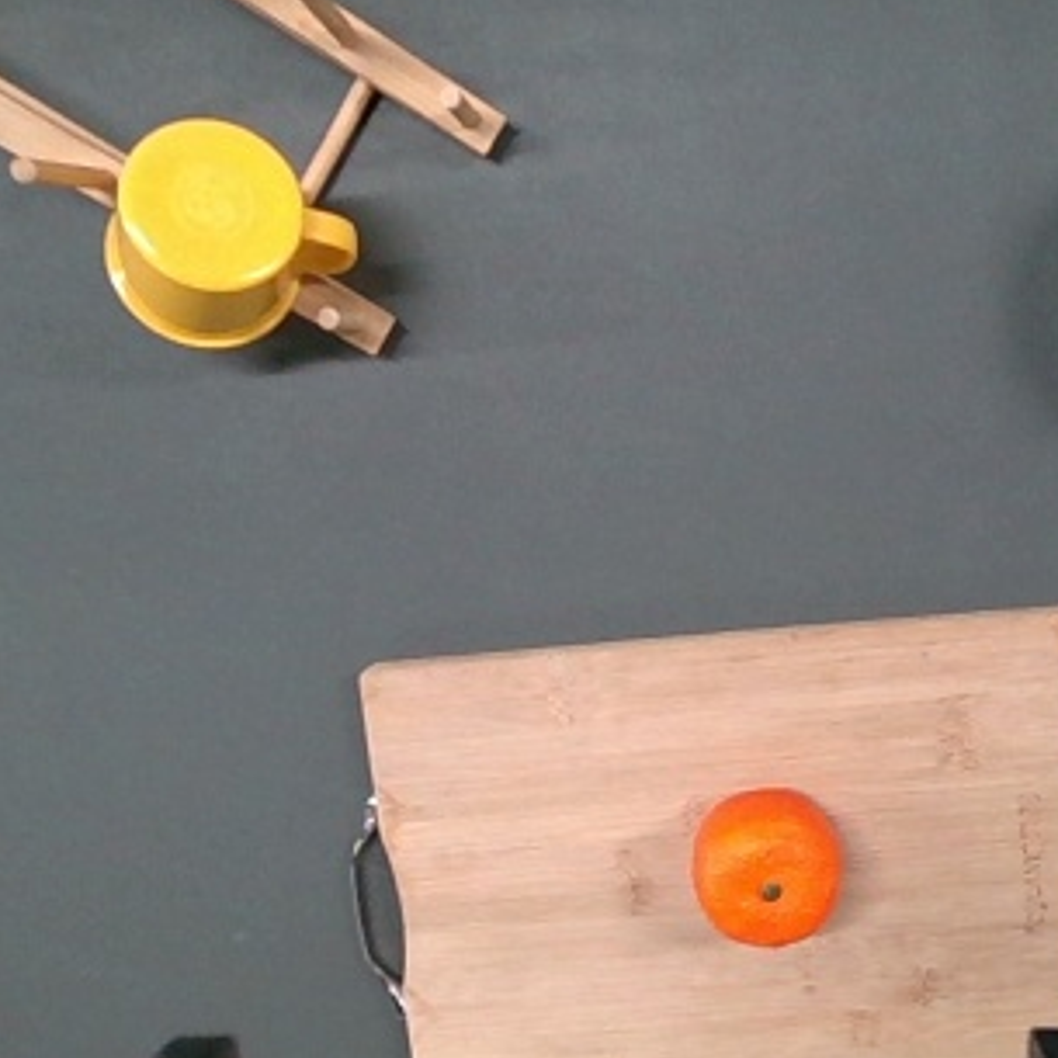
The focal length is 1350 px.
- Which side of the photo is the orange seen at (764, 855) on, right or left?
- Right.
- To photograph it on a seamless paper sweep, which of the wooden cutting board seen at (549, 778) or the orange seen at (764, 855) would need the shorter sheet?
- The orange.
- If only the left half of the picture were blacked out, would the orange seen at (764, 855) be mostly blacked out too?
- No.
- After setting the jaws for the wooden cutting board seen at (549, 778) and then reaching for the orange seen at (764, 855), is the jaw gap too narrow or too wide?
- Too wide.
